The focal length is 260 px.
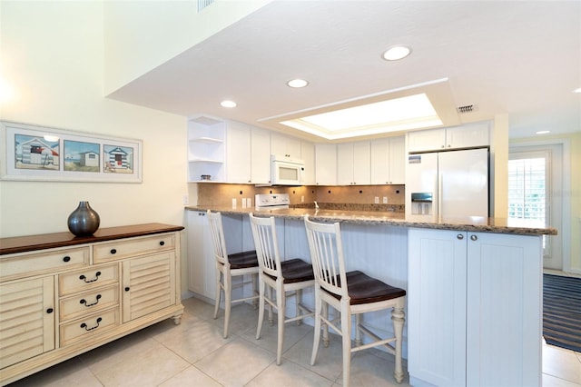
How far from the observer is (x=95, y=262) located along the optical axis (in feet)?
6.44

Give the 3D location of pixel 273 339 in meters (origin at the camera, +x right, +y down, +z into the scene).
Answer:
(-0.15, 1.26, 2.26)

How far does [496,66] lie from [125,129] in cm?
325

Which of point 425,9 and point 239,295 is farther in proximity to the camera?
point 239,295

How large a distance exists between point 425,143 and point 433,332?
8.95ft

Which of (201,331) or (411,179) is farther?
(411,179)

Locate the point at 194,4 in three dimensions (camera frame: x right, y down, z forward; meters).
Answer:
(-0.59, -1.18, 1.62)

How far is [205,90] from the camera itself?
231 cm

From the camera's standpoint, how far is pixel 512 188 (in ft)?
15.3

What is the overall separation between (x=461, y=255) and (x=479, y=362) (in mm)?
593

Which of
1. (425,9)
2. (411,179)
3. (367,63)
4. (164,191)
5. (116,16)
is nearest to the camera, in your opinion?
(425,9)

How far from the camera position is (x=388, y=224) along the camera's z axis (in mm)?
1624

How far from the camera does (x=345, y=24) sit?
138 cm

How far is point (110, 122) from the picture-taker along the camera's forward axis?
2529mm

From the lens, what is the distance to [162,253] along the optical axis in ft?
7.87

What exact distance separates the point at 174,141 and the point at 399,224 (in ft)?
8.67

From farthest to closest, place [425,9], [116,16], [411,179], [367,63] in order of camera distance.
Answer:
[411,179] → [116,16] → [367,63] → [425,9]

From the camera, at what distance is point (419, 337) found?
161 cm

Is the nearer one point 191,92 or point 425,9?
point 425,9

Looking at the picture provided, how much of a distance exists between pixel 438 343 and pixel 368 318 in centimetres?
62

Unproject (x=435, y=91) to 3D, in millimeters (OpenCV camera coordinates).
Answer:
(1247, -880, 2240)

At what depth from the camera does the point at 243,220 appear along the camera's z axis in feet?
9.79

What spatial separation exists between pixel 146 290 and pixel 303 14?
2402 millimetres
